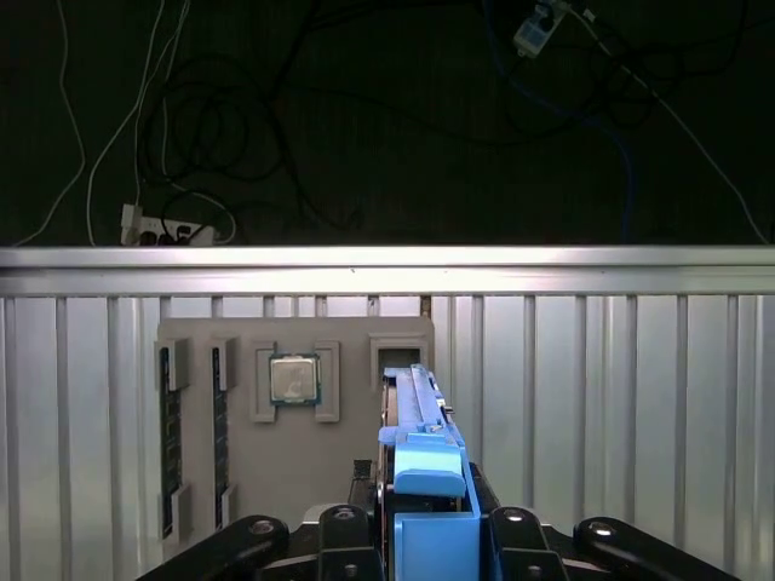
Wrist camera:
If the aim is to nudge the power strip at pixel (141, 230) so it ends up nearer the small square silver processor chip at pixel (292, 372), should the gripper contact the power strip at pixel (141, 230) on its right or left side from the camera's perspective?
=> left
Moving a pointer leftward across the image, is the power strip at pixel (141, 230) reached after the small square silver processor chip at pixel (292, 372)?
=> yes
If a depth image from this camera shows near things brighter, would the power strip at pixel (141, 230) appear darker than the small square silver processor chip at pixel (292, 372)?
=> yes
